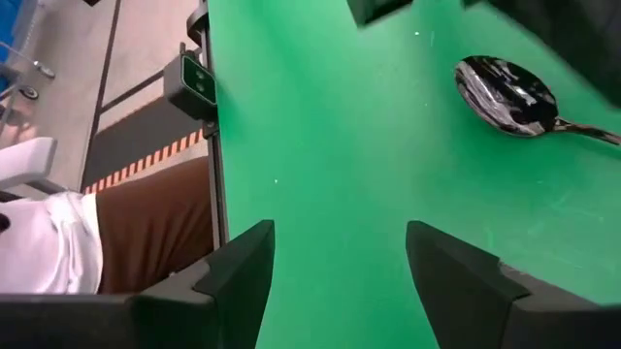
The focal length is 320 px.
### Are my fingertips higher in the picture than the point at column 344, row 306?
yes

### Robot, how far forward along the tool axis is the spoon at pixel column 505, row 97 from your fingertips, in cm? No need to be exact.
9

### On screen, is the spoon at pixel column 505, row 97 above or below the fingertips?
above

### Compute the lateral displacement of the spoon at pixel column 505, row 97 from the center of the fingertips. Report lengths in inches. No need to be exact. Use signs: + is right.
4

